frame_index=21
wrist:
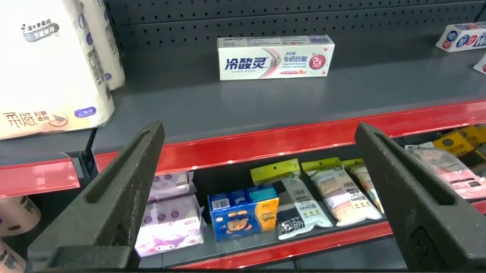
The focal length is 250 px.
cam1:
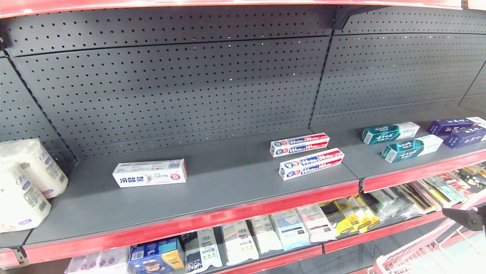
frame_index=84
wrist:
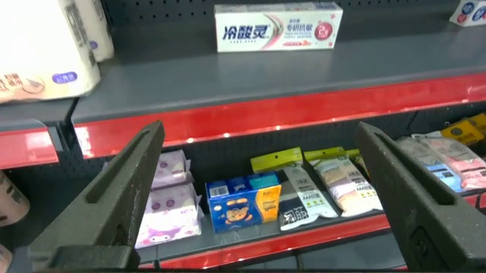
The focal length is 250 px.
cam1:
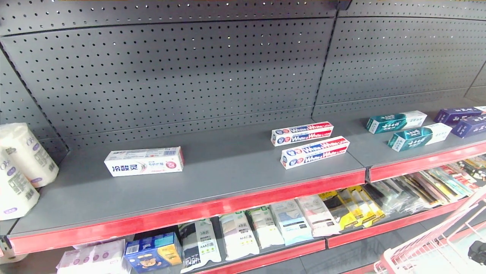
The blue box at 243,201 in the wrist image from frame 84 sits 21.5in from the camera.
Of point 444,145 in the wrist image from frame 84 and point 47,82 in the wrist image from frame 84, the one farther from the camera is point 444,145 in the wrist image from frame 84.
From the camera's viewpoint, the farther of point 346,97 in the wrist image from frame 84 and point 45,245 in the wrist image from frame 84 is point 346,97 in the wrist image from frame 84.
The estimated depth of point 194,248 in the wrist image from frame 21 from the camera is 25.2in.
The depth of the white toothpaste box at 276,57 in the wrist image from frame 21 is 16.3in.
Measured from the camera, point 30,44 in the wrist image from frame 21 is 10.6in away.
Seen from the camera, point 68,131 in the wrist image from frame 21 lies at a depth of 13.6in.
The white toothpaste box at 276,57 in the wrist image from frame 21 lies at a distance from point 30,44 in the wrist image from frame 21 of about 12.9in.
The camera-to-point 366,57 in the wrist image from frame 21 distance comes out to 19.8in.
